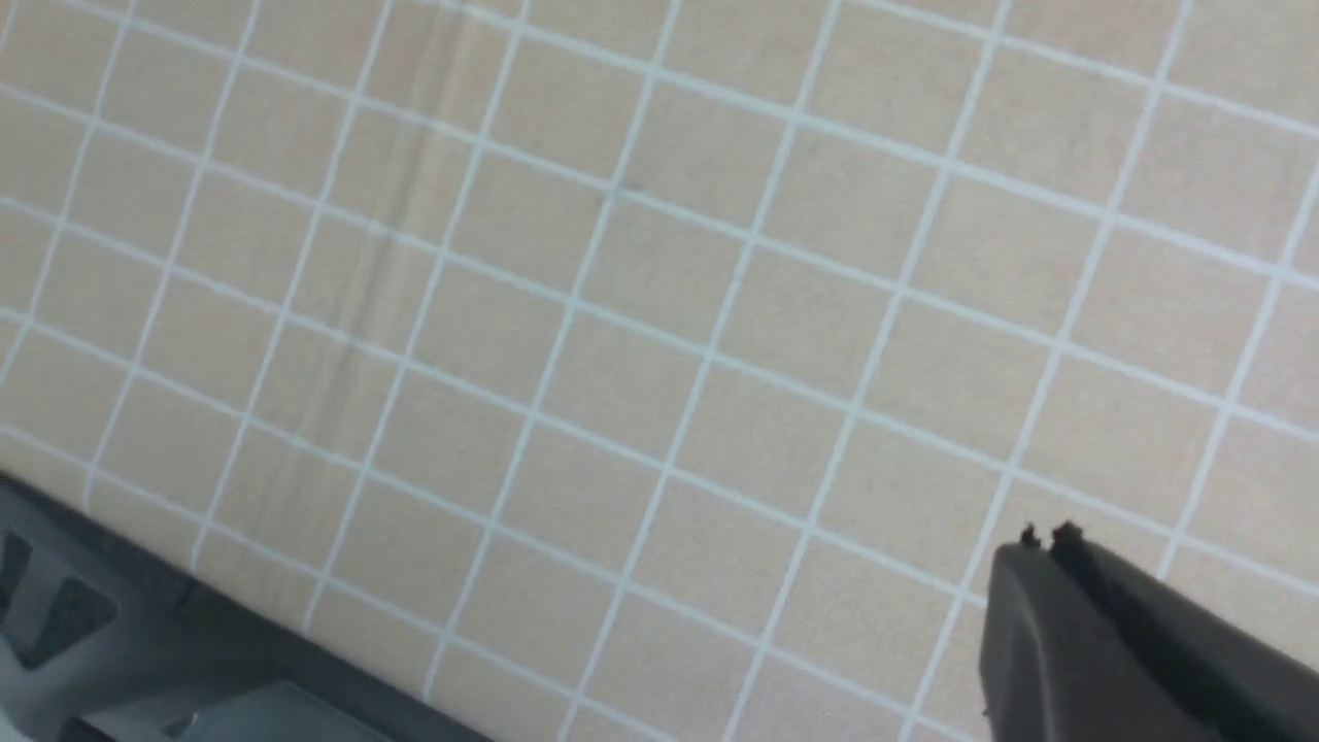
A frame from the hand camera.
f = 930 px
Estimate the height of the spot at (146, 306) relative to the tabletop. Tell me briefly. Its height is 0.0 cm.
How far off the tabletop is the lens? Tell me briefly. It's 29.1 cm up.
